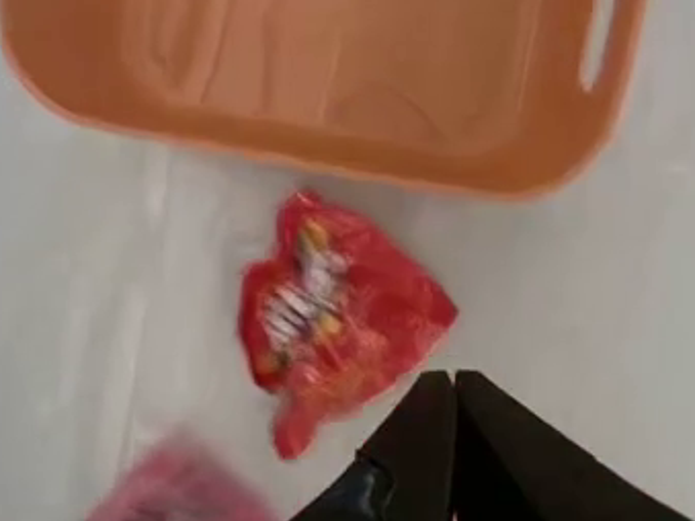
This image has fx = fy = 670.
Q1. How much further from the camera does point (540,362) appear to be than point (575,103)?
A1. 0.047 meters

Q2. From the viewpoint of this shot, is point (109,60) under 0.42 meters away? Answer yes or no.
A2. yes

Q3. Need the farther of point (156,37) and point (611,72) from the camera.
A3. point (156,37)

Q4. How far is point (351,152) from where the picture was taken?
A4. 0.215 meters

